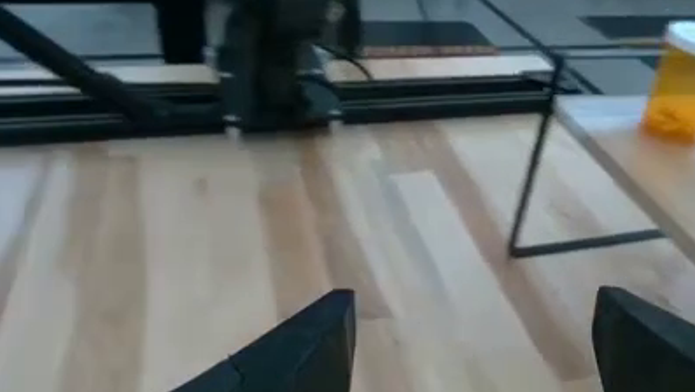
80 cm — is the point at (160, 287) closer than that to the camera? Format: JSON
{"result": true}
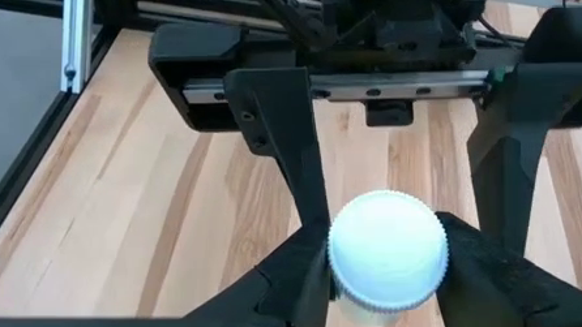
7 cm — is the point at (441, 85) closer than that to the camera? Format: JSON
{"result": false}
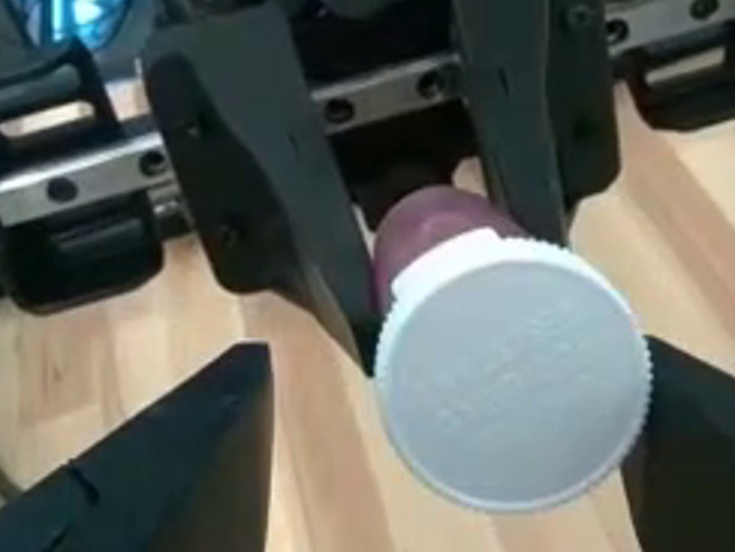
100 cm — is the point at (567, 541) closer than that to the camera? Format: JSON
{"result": true}
